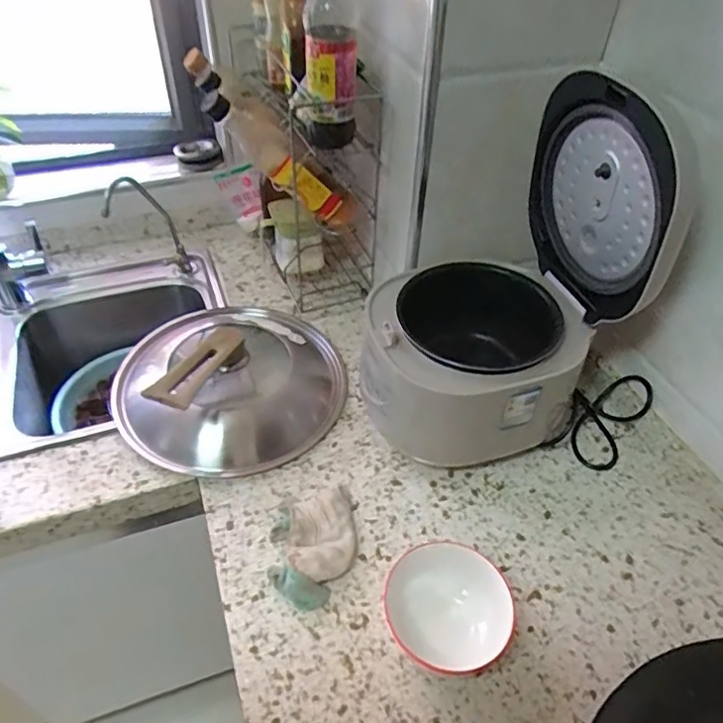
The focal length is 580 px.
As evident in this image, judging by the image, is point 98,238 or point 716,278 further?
point 98,238

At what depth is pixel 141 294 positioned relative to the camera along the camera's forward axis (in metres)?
1.04

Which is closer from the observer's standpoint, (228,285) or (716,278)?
(716,278)

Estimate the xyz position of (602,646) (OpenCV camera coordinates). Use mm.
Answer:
(251, 296, 600)

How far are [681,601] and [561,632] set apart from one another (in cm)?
14.4

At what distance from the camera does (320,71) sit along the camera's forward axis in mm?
703

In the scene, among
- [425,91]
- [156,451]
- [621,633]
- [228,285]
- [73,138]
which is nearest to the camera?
[621,633]

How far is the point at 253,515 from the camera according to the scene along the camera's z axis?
0.70 m

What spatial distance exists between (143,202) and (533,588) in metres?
0.89

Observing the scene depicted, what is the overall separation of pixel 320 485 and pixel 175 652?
0.64 metres

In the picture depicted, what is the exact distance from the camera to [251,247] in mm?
1111

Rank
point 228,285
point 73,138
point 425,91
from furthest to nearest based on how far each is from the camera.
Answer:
point 73,138
point 228,285
point 425,91

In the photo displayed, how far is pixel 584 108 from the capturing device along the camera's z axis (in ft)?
2.04

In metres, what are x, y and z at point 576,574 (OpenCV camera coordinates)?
(0.245, 0.243, 0.656)

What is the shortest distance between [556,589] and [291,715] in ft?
1.02

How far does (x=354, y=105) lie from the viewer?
73.8 centimetres

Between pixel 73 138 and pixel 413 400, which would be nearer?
pixel 413 400

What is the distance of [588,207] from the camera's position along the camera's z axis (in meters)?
0.68

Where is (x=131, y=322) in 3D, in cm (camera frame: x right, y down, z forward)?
(-42.0, -7.1, 105.3)

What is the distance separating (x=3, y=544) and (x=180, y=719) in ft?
2.48

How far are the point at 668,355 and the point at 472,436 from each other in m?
0.30

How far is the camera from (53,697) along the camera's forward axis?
3.487 feet

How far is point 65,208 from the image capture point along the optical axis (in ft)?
3.37
